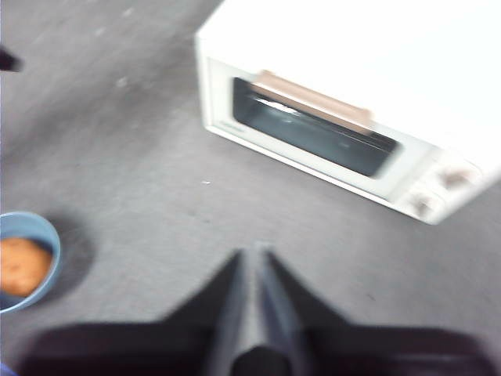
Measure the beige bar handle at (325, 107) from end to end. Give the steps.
Actual size ≈ 13.0 cm
Endpoints: (256, 80), (369, 124)
Apparent size = √((369 − 256)² + (124 − 80)²) = 121 px
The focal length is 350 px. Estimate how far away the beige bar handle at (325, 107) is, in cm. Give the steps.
Depth = focal length × actual size / apparent size = 350 × 13.0 / 121 = 37.6 cm
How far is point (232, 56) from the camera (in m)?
0.397
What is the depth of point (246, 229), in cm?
50.6
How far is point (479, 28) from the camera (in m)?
0.434
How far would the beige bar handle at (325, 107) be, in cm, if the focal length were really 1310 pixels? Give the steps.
Depth = focal length × actual size / apparent size = 1310 × 13.0 / 121 = 140.7 cm
